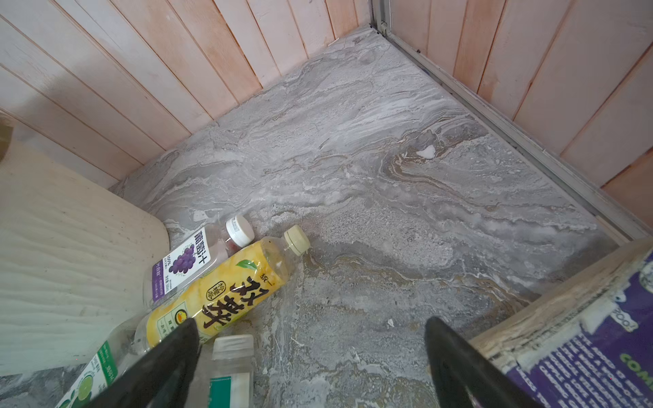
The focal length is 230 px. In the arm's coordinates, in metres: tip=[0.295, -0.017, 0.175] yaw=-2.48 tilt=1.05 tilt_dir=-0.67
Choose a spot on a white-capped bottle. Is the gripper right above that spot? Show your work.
White-capped bottle: at (214, 242)
Going straight down, the gripper lands at: (370, 337)
Error right in the picture ≈ -0.176 m
Error up in the picture ≈ 0.101 m
Picture right, in the arm's axes = (cos(yaw), sin(yaw)) = (cos(-2.48), sin(-2.48)) = (-0.789, -0.614)
Picture up, in the arm's axes = (-sin(yaw), cos(yaw)) = (0.614, -0.789)
Move = error right * picture right + error up * picture up = -0.176 * (-0.789, -0.614) + 0.101 * (0.614, -0.789) = (0.201, 0.028) m
Target = tip + move = (0.295, -0.017) + (0.201, 0.028) = (0.496, 0.011) m
Distance to move = sqrt(0.201^2 + 0.028^2) = 0.203 m
Lined up (within 0.02 m)? 0.203 >= 0.02, so no
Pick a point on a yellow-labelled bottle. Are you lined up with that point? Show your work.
Yellow-labelled bottle: at (221, 296)
Going straight down, the gripper lands at: (370, 337)
Error right in the picture ≈ -0.139 m
Error up in the picture ≈ 0.036 m
Picture right, in the arm's axes = (cos(yaw), sin(yaw)) = (cos(-2.48), sin(-2.48)) = (-0.789, -0.614)
Picture up, in the arm's axes = (-sin(yaw), cos(yaw)) = (0.614, -0.789)
Move = error right * picture right + error up * picture up = -0.139 * (-0.789, -0.614) + 0.036 * (0.614, -0.789) = (0.132, 0.057) m
Target = tip + move = (0.295, -0.017) + (0.132, 0.057) = (0.427, 0.040) m
Distance to move = sqrt(0.132^2 + 0.057^2) = 0.144 m
Lined up (within 0.02 m)? 0.144 >= 0.02, so no
